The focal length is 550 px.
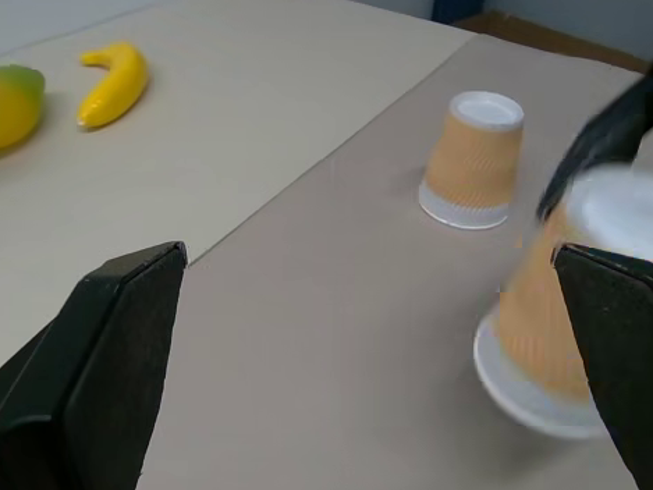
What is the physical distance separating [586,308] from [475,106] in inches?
12.65

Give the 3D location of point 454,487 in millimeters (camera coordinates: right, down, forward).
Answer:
(58, 111, 253)

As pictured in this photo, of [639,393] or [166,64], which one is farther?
[166,64]

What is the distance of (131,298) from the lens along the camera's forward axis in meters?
0.08

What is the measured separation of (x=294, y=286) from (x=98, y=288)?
279mm

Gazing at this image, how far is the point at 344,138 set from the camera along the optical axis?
499 mm

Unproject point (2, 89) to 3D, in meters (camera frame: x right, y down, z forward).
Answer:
(-0.270, -0.129, 0.446)

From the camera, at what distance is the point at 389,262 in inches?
14.70

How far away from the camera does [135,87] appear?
20.68 inches

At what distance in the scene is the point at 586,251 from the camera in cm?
9.4

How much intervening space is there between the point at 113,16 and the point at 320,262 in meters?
0.52

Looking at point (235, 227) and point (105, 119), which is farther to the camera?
point (105, 119)

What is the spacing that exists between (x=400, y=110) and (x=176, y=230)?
0.27m

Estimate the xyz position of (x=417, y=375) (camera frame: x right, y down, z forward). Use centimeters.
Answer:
(4.9, 7.1, 30.2)

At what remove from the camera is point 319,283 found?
0.36 meters

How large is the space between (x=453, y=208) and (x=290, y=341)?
170 mm

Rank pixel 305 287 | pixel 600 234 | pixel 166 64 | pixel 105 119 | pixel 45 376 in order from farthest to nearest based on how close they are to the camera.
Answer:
pixel 166 64
pixel 105 119
pixel 305 287
pixel 600 234
pixel 45 376

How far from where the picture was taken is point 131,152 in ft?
1.52

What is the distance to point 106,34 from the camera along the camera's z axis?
662 millimetres

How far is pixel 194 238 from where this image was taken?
38.3cm

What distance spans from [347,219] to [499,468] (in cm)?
20.3

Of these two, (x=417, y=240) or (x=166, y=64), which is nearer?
(x=417, y=240)

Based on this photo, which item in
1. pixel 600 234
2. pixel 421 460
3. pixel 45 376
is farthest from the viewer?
pixel 421 460
